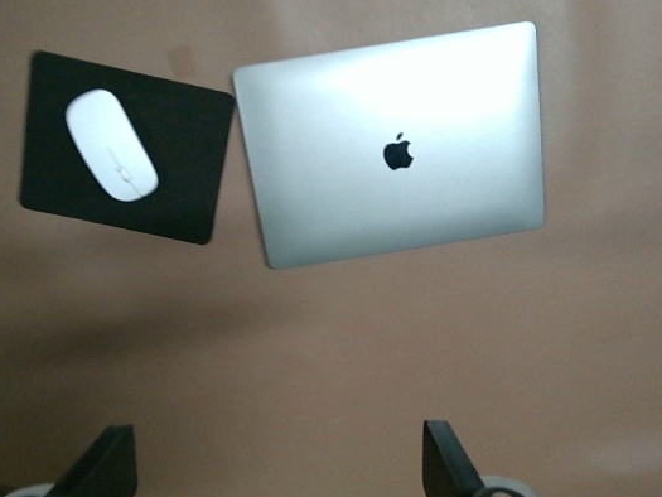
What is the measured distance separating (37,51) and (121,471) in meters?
0.480

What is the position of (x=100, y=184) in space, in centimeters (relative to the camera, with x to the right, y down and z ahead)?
(-24.3, -6.7, 50.3)

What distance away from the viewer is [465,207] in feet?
1.732

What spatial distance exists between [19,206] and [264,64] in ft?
0.982

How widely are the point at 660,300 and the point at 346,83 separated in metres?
0.436

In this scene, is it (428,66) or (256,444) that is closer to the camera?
(428,66)

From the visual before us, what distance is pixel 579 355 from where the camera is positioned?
584mm

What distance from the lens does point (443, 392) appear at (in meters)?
0.587

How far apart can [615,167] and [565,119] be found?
7.9cm

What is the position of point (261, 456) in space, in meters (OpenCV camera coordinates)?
(-0.085, 0.255, 0.594)

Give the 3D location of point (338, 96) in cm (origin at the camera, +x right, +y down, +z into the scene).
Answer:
(0.7, -15.3, 49.2)

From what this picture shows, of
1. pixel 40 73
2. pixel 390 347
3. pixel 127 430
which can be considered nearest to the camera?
pixel 127 430

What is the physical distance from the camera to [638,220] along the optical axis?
548mm

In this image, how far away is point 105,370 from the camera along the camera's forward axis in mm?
555

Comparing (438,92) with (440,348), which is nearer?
(438,92)

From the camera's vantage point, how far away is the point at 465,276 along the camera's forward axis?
21.76 inches

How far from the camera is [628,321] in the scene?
1.893 ft

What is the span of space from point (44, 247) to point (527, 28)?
55.1 cm

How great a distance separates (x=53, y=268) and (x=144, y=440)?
23.3 cm

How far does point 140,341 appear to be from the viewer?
1.802ft

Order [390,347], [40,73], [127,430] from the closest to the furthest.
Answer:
1. [127,430]
2. [40,73]
3. [390,347]

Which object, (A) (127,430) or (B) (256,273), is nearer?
(A) (127,430)

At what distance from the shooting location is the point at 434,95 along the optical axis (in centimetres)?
49.7
